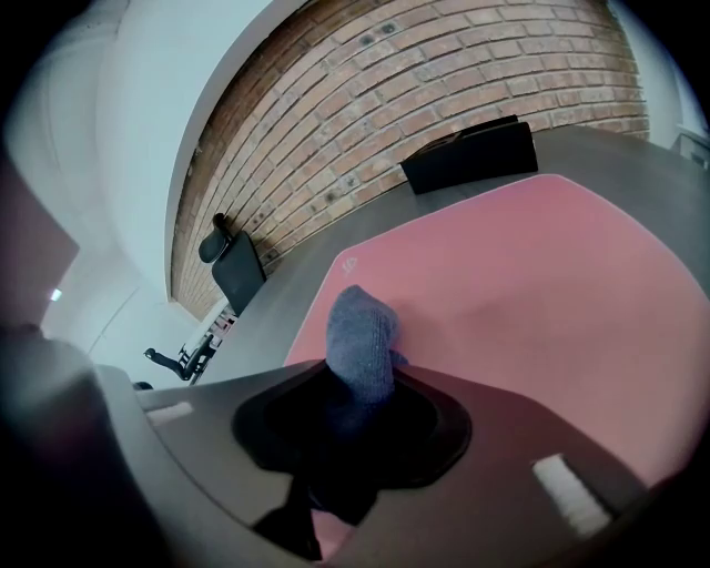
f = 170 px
<question>Camera-to-cloth at pixel 361,340 range, in centimeters?</question>
<answer>roughly 8.5 centimetres</answer>
<question>Camera-to-surface at 225,266 range, in centimeters?</question>
<answer>roughly 81.3 centimetres</answer>
<question>Camera-to-surface at 453,362 range, in centimeters?</question>
<answer>roughly 9.3 centimetres</answer>
<question>Camera-to-surface at 337,188 range, in centimeters?</question>
<answer>roughly 54.8 centimetres</answer>
<question>Camera-to-surface at 247,351 range, in centimeters?</question>
<answer>roughly 27.4 centimetres</answer>
<question>Camera-to-surface at 428,261 range, in centimeters?</question>
<answer>roughly 17.5 centimetres</answer>
<question>What's the camera's distance to the surface at 357,398, in centimeters?</question>
<answer>roughly 7.2 centimetres</answer>
